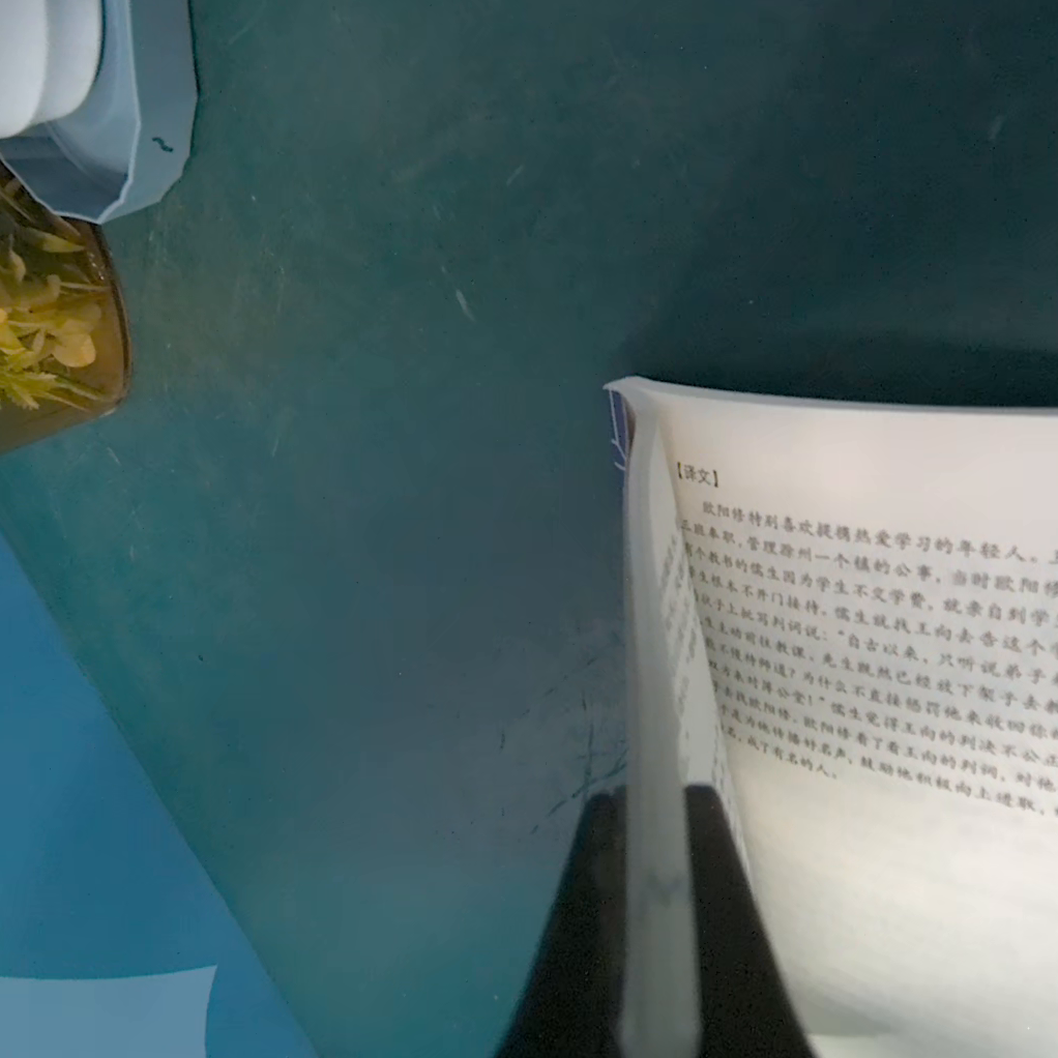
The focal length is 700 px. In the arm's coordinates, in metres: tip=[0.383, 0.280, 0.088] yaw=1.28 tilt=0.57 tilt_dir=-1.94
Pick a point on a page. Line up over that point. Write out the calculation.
Page: pixel (988, 596)
Going straight down, the gripper lands at: (827, 589)
Error right in the picture ≈ 0.029 m
Error up in the picture ≈ 0.008 m
Picture right, in the arm's axes = (cos(yaw), sin(yaw)) = (cos(1.28), sin(1.28)) = (0.287, 0.958)
Picture up, in the arm's axes = (-sin(yaw), cos(yaw)) = (-0.958, 0.287)
Move = error right · picture right + error up · picture up = 0.029 · (0.287, 0.958) + 0.008 · (-0.958, 0.287) = (0.001, 0.030) m
Target = tip + move = (0.383, 0.280) + (0.001, 0.030) = (0.384, 0.310) m
Distance to move = √(0.001² + 0.030²) = 0.030 m
Lined up before the move (within 0.02 m)? 0.030 ≥ 0.02, so no
